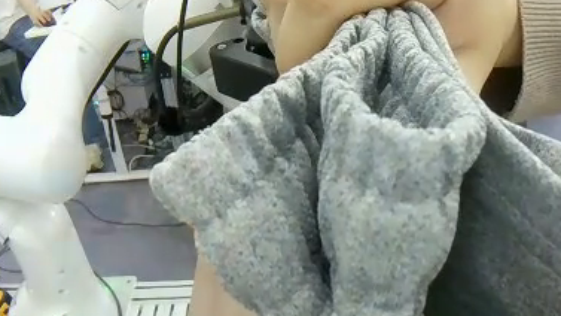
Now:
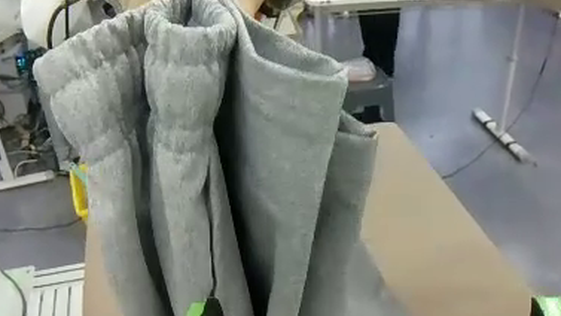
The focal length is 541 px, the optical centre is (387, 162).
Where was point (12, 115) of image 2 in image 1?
[132, 108]
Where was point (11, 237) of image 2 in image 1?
[116, 231]
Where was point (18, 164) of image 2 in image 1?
[133, 158]
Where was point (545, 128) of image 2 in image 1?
out of view
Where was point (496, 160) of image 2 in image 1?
out of view
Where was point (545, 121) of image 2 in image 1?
out of view
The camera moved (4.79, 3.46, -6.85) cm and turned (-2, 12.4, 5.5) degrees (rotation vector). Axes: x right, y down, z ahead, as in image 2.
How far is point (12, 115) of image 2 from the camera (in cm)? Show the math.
Match in image 1: (132, 108)
Lens distortion: too large to triangulate
Estimated depth ≈ 250.3 cm
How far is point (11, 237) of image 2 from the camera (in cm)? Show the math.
Match in image 1: (116, 231)
Lens distortion: too large to triangulate
Estimated depth ≈ 195.0 cm
